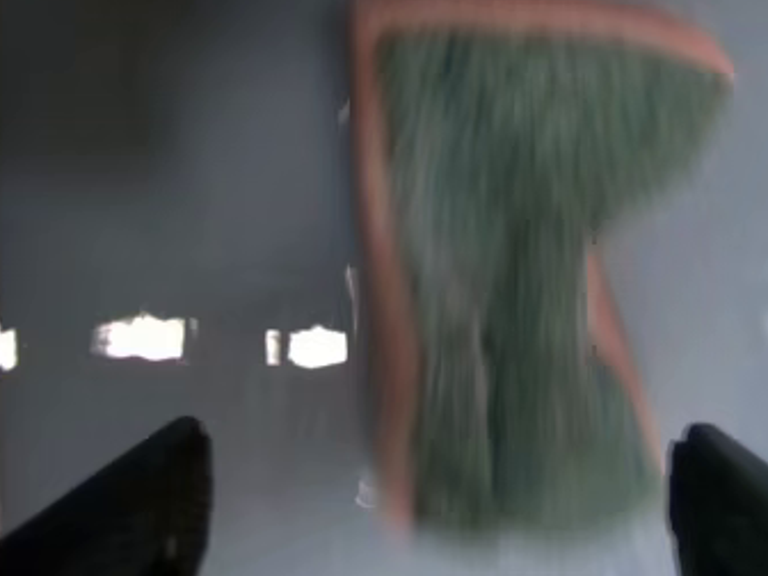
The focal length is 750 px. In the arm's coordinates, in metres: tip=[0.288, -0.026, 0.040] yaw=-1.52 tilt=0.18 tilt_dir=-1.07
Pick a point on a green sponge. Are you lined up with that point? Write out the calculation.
Green sponge: at (522, 284)
Going straight down, the gripper lands at: (403, 310)
Error right in the picture ≈ 0.020 m
Error up in the picture ≈ 0.004 m
Picture right, in the arm's axes = (cos(yaw), sin(yaw)) = (cos(-1.52), sin(-1.52)) = (0.051, -0.999)
Picture up, in the arm's axes = (-sin(yaw), cos(yaw)) = (0.999, 0.051)
Move = error right × picture right + error up × picture up = 0.020 × (0.051, -0.999) + 0.004 × (0.999, 0.051) = (0.005, -0.020) m
New position = tip + move = (0.288, -0.026) + (0.005, -0.020) = (0.293, -0.046) m
Length of the move = √(0.005² + (-0.020)²) = 0.021 m
Lined up (within 0.02 m)? 0.021 ≥ 0.02, so no
